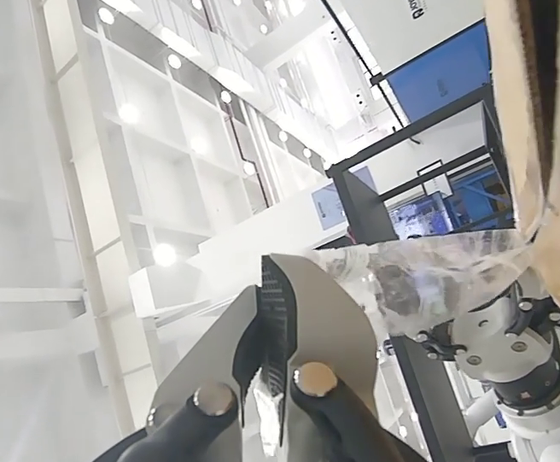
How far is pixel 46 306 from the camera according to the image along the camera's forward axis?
369.7cm

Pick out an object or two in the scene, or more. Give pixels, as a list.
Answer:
- clear tape (437, 273)

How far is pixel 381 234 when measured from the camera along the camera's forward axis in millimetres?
997

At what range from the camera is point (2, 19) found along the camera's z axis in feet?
14.72

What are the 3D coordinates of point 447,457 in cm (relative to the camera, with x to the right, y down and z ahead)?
(33.2, 45.9, 77.9)

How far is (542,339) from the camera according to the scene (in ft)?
1.07

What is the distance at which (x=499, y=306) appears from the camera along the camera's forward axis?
1.109 ft

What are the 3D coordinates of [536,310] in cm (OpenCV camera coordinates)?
(20.3, 6.6, 31.9)

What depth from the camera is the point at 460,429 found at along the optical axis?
0.95 meters

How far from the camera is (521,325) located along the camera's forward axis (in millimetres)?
318

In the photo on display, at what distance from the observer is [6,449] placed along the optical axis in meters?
2.92
